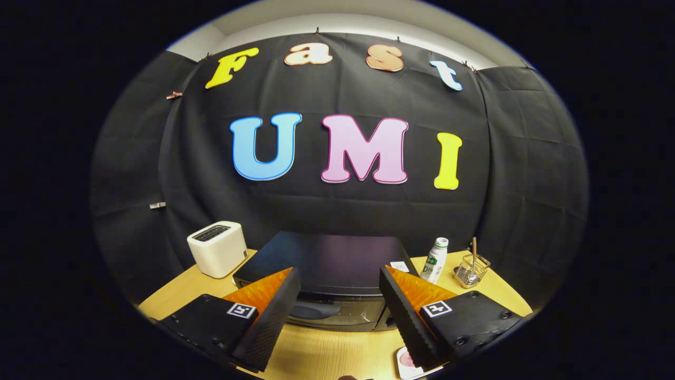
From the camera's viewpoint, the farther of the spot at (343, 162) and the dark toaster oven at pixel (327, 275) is the spot at (343, 162).
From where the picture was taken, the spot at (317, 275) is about 258 mm away.
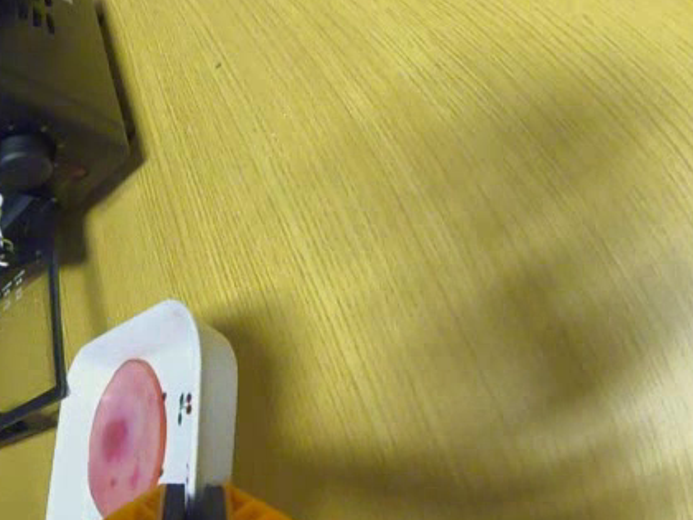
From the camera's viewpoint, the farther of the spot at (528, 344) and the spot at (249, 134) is the spot at (249, 134).
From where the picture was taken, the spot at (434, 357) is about 220 mm away.
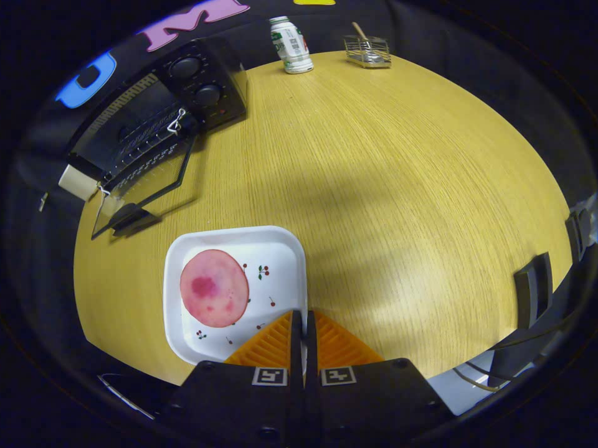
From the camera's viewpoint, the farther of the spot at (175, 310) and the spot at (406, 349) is the spot at (175, 310).
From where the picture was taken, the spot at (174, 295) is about 173 mm away.
